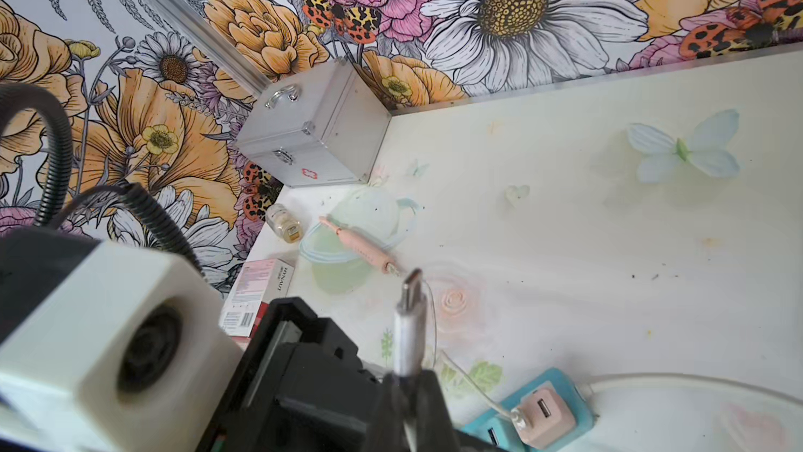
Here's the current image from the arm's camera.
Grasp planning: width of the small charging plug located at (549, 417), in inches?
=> 1.8 in.
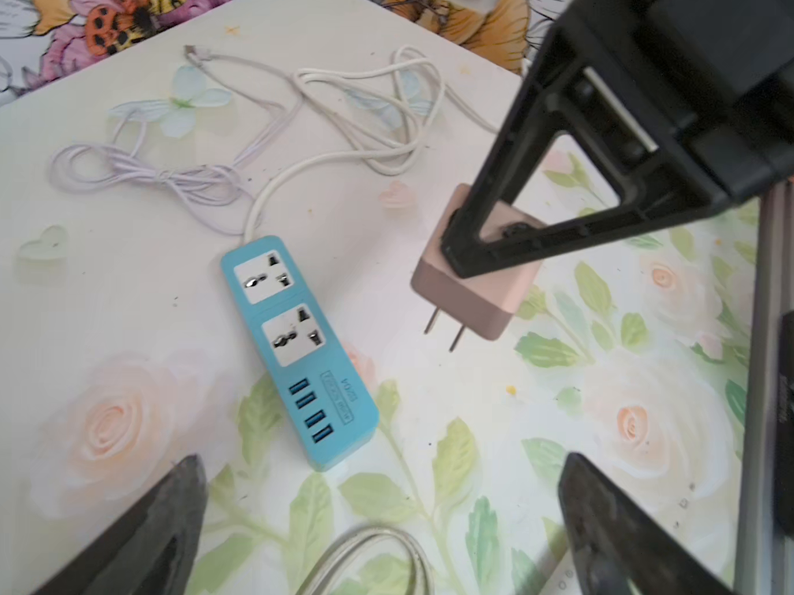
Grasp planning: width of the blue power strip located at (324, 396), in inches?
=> 1.9 in.
